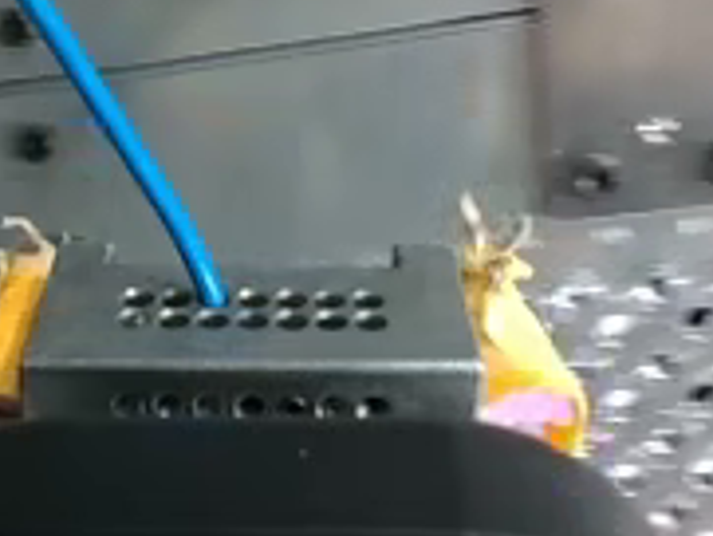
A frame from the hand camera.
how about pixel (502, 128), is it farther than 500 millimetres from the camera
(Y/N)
N
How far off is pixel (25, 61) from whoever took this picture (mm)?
303
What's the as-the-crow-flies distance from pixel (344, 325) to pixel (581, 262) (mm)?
192
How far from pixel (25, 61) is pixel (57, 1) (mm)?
18
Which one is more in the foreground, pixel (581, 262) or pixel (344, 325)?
pixel (344, 325)
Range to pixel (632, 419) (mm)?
312
